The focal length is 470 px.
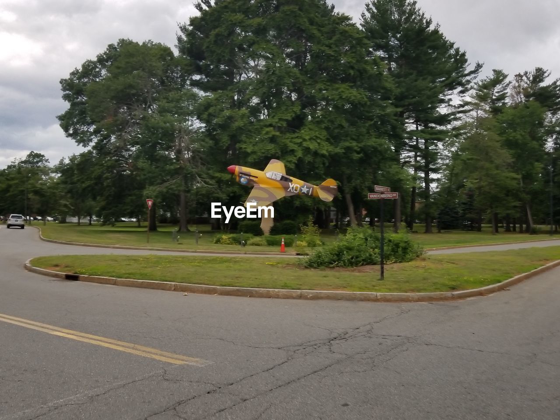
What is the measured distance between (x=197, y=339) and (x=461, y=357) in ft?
11.9

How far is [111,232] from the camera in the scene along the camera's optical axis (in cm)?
4525

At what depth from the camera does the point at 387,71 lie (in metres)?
47.6

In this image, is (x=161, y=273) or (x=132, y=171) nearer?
(x=161, y=273)

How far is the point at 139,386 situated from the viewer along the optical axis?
16.1 feet

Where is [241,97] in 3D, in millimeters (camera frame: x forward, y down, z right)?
(41781, -9987, -3432)

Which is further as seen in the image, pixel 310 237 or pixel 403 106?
pixel 403 106

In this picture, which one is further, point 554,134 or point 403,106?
point 554,134

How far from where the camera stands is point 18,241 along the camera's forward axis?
2931cm

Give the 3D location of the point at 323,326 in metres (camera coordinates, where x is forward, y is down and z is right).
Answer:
(7.86, 1.94, 0.73)

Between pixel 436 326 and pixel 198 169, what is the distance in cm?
3378

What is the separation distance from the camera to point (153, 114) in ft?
141

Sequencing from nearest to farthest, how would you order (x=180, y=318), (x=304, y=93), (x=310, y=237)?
(x=180, y=318)
(x=310, y=237)
(x=304, y=93)

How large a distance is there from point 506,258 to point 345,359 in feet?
50.3

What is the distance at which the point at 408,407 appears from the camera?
446 centimetres

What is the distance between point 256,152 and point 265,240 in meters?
9.60

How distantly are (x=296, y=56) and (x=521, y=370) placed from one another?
40749 mm

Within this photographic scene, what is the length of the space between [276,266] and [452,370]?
33.3ft

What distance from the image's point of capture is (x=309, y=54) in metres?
42.0

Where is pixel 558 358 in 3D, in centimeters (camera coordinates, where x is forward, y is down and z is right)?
(616, 195, 364)

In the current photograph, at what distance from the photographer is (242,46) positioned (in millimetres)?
40500

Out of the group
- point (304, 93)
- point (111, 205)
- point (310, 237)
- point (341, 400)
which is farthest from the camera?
point (111, 205)

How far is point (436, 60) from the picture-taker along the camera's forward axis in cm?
4878
